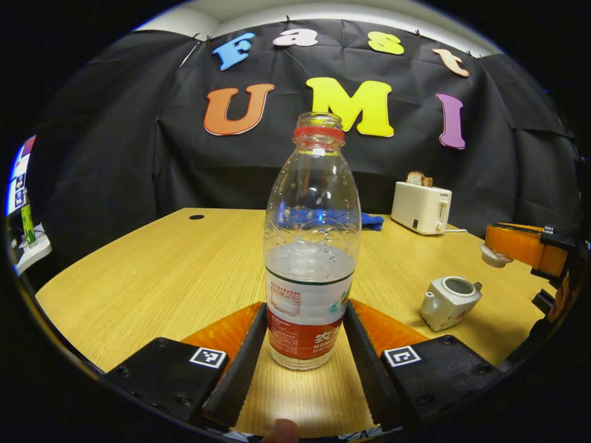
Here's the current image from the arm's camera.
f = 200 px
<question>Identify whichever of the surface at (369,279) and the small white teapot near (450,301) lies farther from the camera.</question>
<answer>The surface at (369,279) is farther.</answer>
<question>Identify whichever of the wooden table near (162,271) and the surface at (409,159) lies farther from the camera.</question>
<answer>The surface at (409,159) is farther.</answer>
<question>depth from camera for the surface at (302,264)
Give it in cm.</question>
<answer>I'd estimate 9.7 centimetres.</answer>
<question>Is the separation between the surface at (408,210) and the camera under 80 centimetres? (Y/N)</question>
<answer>Y</answer>
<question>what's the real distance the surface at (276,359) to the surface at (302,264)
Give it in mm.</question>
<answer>Straight line: 106 millimetres.</answer>
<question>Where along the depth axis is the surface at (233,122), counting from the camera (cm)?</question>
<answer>About 61.0 centimetres.</answer>
